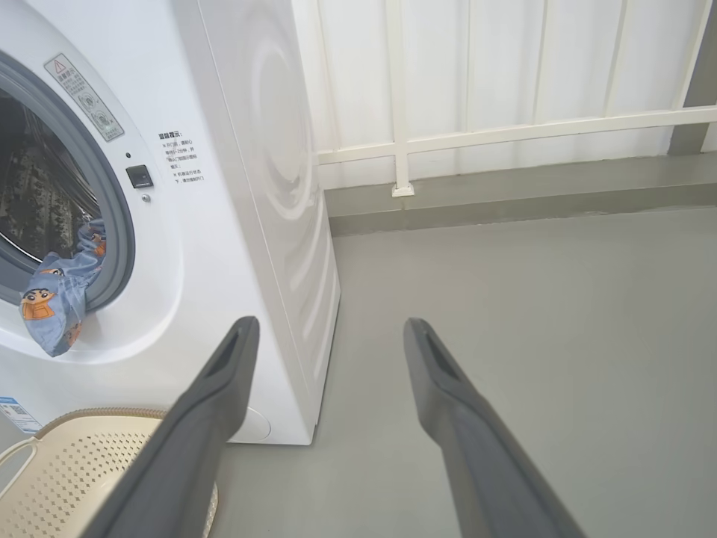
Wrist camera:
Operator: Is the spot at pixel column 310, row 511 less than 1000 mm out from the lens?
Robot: yes
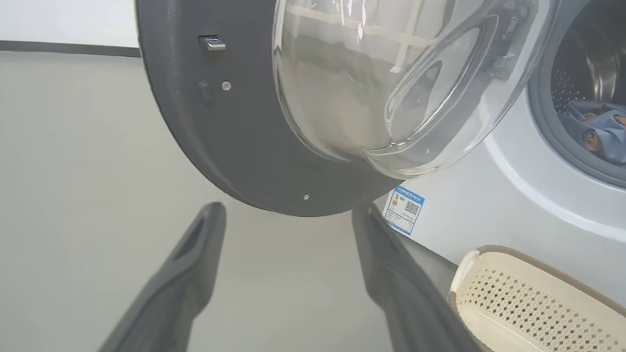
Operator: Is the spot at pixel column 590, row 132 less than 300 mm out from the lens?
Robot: no
